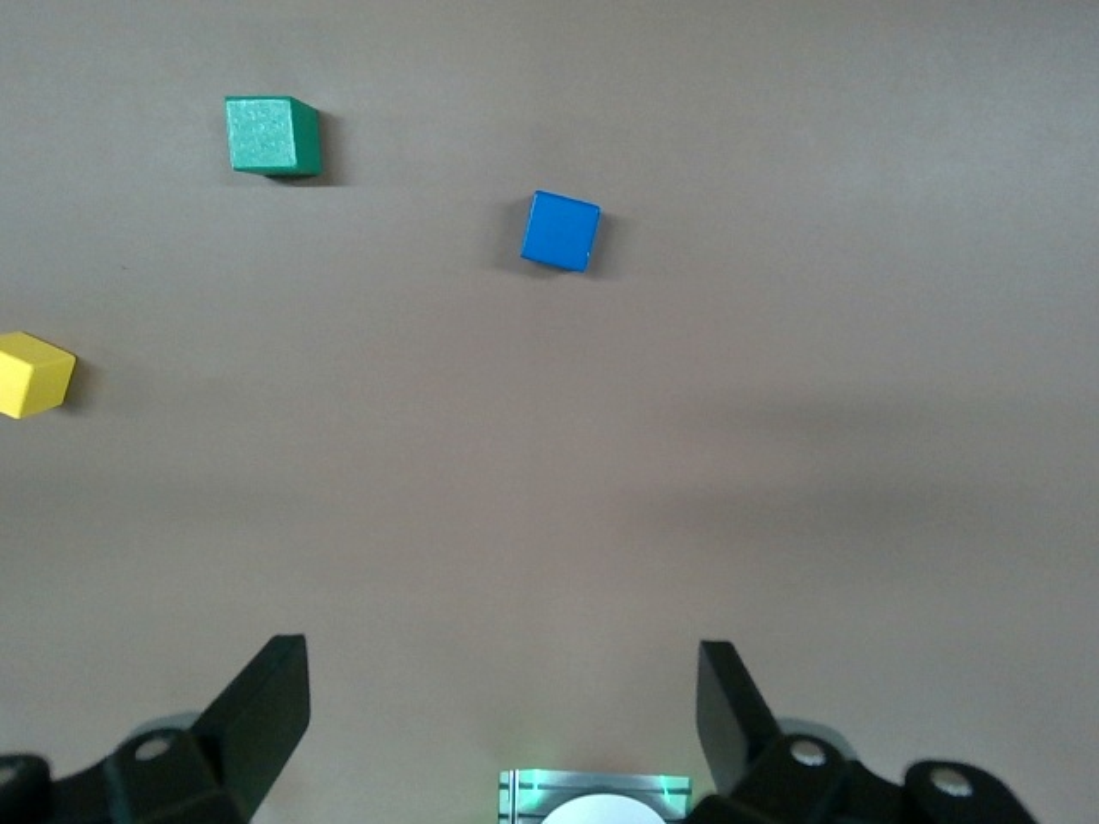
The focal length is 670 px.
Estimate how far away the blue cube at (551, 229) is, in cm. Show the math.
Actual size ≈ 5.3 cm
Edges: (524, 223), (594, 241)
Size in the image = √((594 - 524)² + (241 - 223)²) = 72 px
Distance = focal length × actual size / size in the image = 670 × 5.3 / 72 = 49.3 cm
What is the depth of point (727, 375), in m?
0.57
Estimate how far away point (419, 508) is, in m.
0.60
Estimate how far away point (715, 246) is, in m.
0.54
